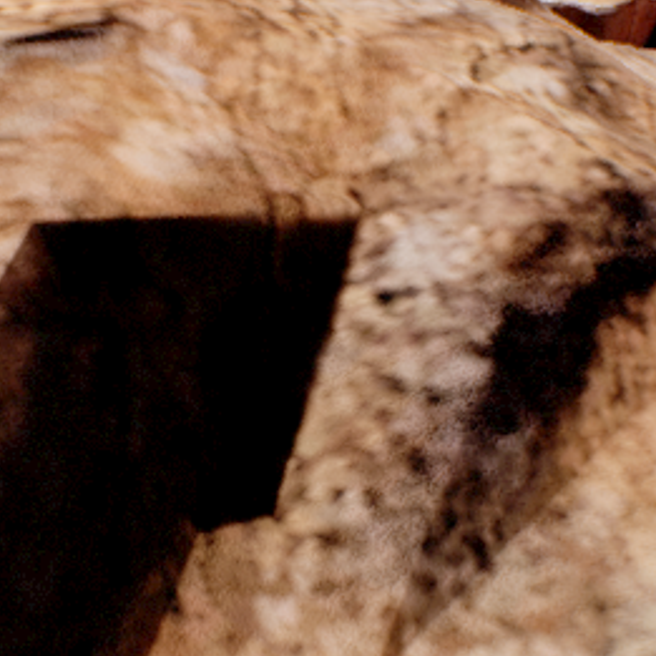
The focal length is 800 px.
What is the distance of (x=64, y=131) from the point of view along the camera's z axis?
4379 millimetres

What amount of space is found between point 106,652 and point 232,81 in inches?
156

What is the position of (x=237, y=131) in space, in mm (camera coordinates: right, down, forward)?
(-609, -1245, 5289)

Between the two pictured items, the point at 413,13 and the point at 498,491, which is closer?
the point at 498,491

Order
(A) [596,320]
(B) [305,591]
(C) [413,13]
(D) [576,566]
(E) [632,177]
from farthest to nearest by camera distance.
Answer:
(C) [413,13] > (E) [632,177] > (A) [596,320] > (D) [576,566] > (B) [305,591]

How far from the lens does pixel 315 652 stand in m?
3.81

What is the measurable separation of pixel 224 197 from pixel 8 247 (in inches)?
57.5

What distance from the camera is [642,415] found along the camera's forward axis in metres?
5.03

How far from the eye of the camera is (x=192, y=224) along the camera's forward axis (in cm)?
444

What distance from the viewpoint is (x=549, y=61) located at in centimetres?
718

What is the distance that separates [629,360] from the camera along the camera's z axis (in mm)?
5156

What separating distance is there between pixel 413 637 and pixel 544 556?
0.88 metres

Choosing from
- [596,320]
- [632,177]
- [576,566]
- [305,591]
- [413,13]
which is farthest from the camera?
[413,13]

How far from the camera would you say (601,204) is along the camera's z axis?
5644 mm

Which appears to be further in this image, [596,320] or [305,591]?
[596,320]

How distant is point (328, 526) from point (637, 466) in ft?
6.15

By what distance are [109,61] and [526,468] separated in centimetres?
353

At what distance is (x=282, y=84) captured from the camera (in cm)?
586

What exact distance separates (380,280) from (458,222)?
713 mm

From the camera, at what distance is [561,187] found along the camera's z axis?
5728 millimetres

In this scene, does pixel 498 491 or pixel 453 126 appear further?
pixel 453 126

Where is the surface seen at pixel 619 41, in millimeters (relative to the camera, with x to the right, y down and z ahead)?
(13366, -13199, 40866)

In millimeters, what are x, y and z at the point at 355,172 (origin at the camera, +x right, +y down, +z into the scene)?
(157, -1030, 5603)
